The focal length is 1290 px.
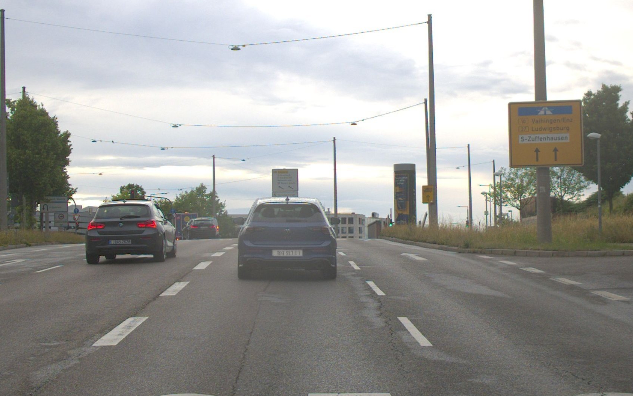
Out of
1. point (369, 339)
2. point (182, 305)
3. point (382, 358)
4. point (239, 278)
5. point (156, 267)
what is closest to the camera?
point (382, 358)

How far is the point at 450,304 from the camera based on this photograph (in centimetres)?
1766

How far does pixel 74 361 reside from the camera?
38.0 ft

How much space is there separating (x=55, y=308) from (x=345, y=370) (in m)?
7.26

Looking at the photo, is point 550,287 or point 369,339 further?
point 550,287

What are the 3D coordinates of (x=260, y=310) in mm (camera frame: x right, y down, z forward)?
(-735, 1458, 16836)

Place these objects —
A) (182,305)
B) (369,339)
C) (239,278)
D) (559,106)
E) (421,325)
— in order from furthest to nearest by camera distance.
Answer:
1. (559,106)
2. (239,278)
3. (182,305)
4. (421,325)
5. (369,339)

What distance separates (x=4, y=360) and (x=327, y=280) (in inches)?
409

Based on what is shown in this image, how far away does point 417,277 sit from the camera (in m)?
23.4

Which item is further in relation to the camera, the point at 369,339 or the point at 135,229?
the point at 135,229

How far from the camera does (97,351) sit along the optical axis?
1239 cm

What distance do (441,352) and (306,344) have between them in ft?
4.77

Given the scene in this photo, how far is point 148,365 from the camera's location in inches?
453

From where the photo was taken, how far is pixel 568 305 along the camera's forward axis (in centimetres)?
1749

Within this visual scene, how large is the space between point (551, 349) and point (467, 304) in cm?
499

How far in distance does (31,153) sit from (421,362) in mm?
66978

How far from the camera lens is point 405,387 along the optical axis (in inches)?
400

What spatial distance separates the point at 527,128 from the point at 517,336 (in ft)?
72.5

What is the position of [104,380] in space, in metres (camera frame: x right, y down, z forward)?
(-1.75, 1.50, 10.65)

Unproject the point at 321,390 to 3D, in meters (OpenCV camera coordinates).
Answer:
(0.04, 1.48, 10.01)

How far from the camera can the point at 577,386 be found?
10142 mm

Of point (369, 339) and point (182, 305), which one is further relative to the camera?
point (182, 305)

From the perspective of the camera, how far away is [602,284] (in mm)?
21005
